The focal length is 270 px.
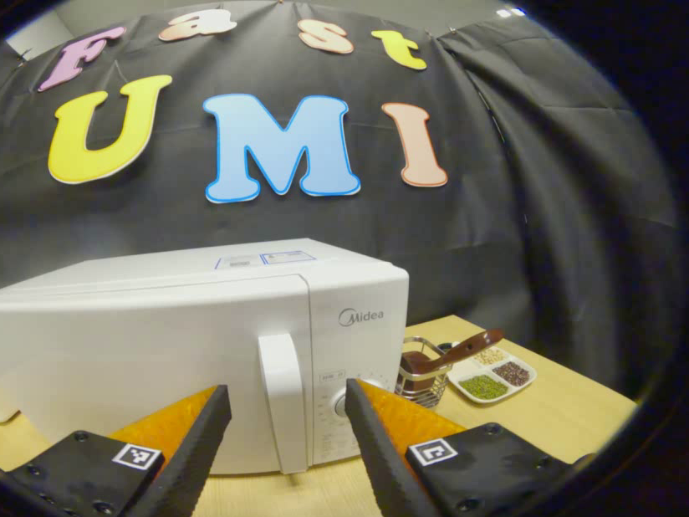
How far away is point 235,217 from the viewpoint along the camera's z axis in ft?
1.683

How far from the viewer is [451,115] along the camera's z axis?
77.3cm

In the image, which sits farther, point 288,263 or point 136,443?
point 288,263

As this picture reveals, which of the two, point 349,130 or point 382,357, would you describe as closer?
point 382,357

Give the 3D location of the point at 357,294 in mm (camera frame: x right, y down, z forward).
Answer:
(9, 26, 176)

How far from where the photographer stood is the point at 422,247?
0.690 meters

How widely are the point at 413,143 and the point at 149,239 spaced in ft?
2.413

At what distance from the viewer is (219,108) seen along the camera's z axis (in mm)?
484

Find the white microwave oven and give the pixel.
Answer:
(184, 353)

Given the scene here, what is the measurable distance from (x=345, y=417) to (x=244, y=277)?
166 millimetres

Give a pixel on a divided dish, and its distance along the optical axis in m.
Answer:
(493,376), 0.386 m

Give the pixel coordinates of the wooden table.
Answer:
(552, 416)

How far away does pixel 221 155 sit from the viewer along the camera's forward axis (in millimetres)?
493

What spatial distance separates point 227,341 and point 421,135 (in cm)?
80.0

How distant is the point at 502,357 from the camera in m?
0.444

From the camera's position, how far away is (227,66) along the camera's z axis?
483 mm

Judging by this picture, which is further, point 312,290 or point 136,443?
point 312,290

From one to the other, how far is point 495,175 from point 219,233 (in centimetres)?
93.9

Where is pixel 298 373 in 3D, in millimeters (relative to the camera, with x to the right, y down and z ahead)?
(-24, 75, 138)

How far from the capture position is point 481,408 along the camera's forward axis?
12.82 inches
